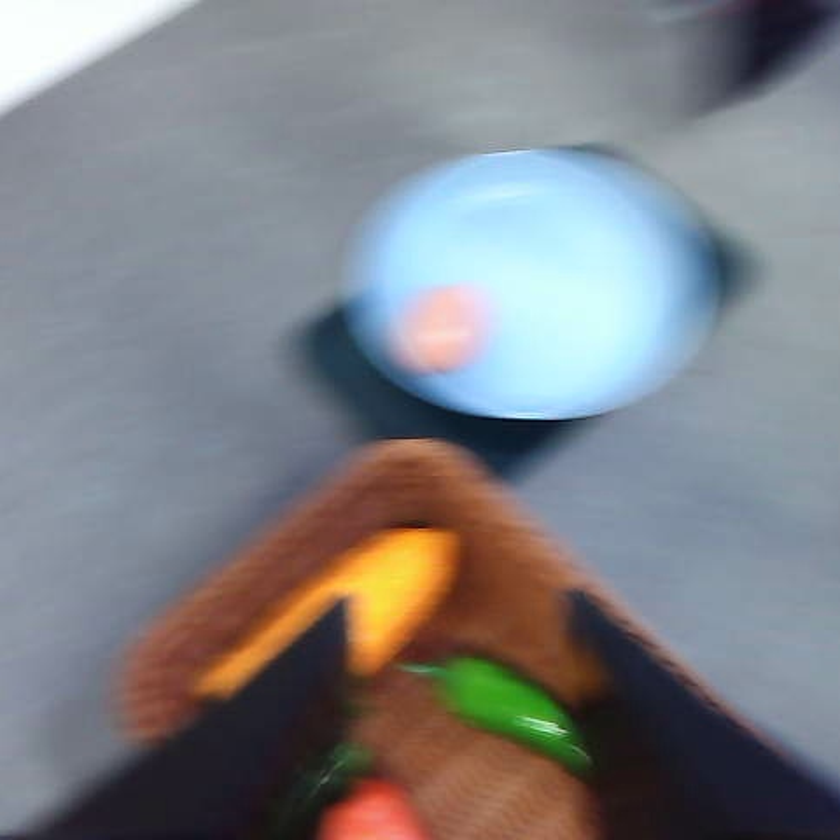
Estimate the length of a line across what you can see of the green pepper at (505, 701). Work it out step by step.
Actual size ≈ 2.8 cm
Endpoints: (491, 730), (518, 675)
Size in the image = √((518 - 491)² + (730 - 675)²) = 61 px
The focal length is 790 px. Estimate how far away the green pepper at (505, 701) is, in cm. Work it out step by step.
Distance from the camera = focal length × actual size / size in the image = 790 × 2.8 / 61 = 36.3 cm
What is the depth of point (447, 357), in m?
0.505
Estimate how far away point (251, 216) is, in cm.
58.5
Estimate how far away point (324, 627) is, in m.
0.112
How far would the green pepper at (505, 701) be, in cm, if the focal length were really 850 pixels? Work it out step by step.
Distance from the camera = focal length × actual size / size in the image = 850 × 2.8 / 61 = 39.0 cm
